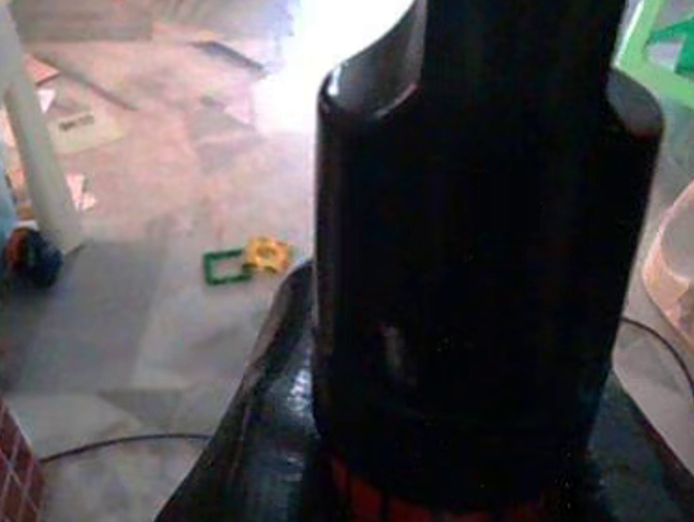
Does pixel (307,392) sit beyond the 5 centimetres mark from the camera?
Yes.

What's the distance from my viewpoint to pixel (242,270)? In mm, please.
Its depth is about 1194 millimetres.

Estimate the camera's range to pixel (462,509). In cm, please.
6.0 centimetres or so.

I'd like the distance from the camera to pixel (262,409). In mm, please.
Approximately 65 millimetres.

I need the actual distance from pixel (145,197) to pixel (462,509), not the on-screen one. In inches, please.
The distance is about 51.8 inches.

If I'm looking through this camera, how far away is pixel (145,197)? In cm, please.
132.0 centimetres, roughly.

